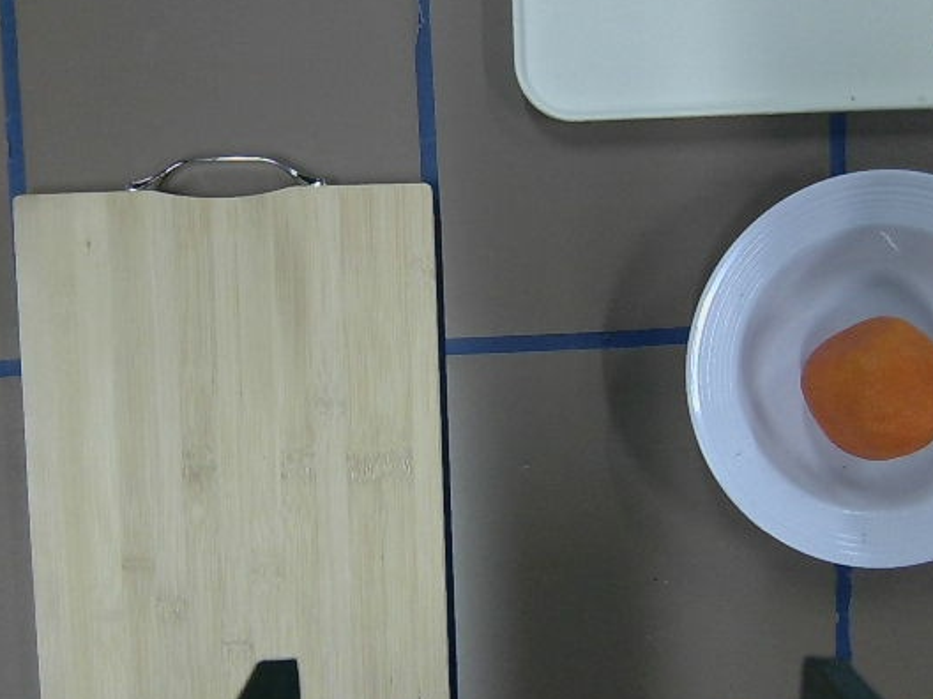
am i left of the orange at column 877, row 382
yes
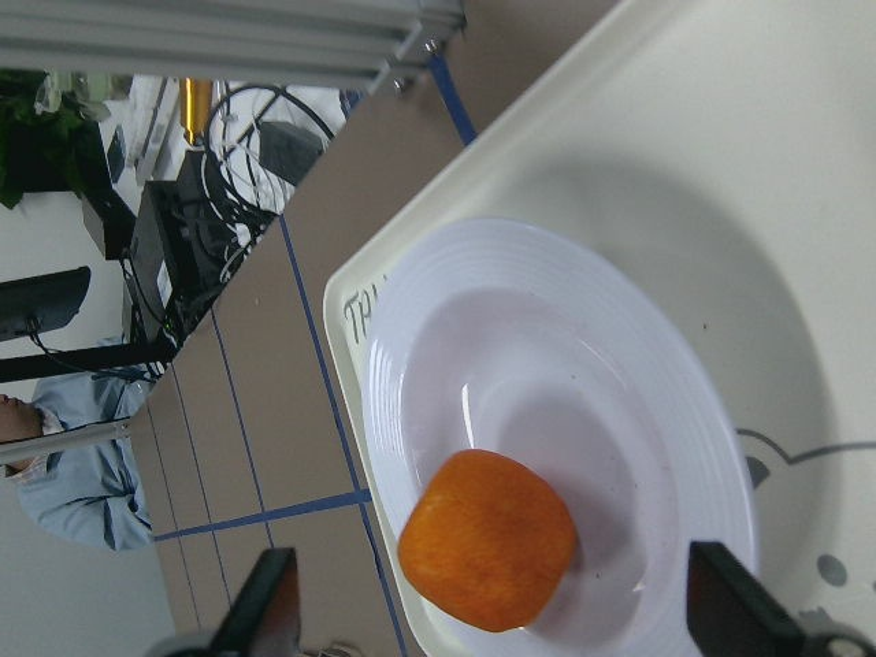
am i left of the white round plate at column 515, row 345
yes
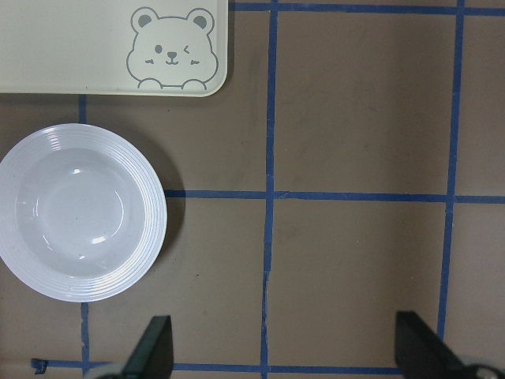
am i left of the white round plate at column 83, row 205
no
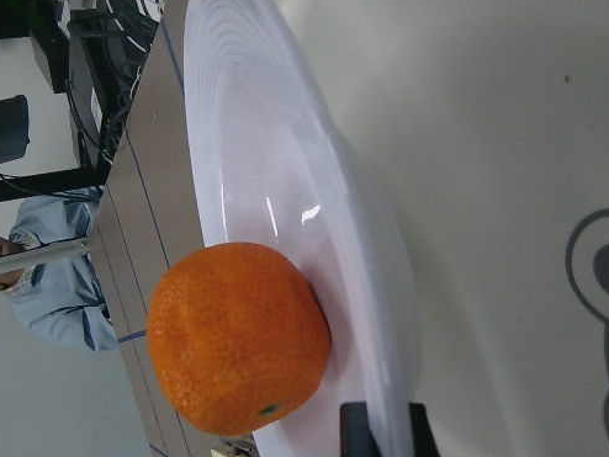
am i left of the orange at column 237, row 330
no
